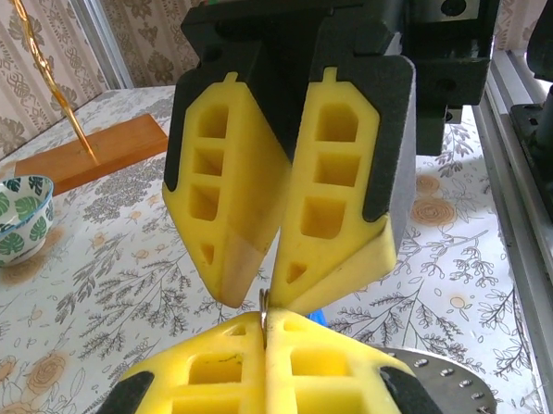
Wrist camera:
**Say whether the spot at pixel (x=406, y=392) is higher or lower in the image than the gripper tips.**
lower

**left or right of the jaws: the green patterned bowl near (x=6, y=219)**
left

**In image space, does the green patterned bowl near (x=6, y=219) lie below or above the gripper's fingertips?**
above

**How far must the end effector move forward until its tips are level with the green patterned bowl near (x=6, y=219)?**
28.5 centimeters

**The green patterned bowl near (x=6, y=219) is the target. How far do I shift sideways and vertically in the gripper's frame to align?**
left: 29.1 centimeters, down: 12.9 centimeters

